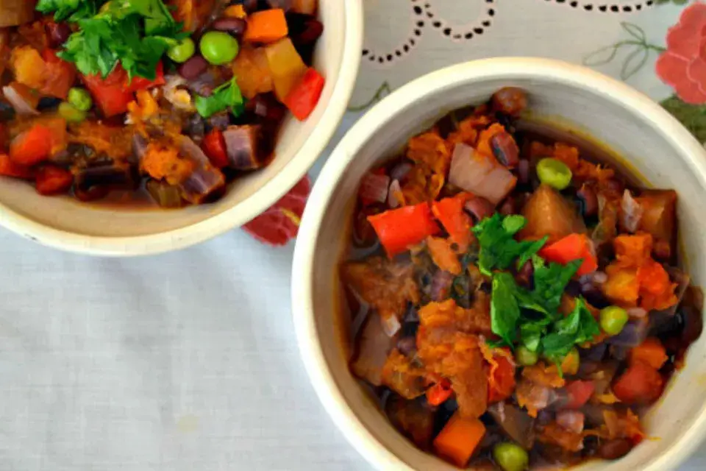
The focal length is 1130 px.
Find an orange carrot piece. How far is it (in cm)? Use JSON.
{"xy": [459, 439], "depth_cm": 29.7}
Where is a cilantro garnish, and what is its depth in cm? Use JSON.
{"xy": [535, 302], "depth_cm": 28.8}
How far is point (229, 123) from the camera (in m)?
0.312
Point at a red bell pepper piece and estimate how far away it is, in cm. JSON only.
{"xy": [118, 89], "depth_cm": 31.1}
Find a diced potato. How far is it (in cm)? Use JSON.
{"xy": [550, 216], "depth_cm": 29.3}
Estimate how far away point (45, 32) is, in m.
0.312
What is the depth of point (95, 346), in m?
0.332
